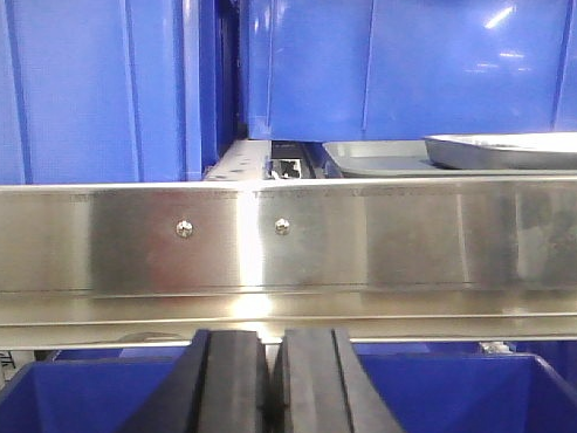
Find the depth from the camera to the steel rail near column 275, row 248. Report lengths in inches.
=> 13.5 inches
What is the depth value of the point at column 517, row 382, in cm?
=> 89.1 centimeters
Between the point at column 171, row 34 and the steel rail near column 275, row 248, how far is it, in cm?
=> 13.9 centimeters
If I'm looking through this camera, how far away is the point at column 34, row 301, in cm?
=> 34.0 centimeters
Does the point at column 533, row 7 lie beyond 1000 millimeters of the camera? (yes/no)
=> No
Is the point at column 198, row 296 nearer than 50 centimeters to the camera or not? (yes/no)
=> Yes
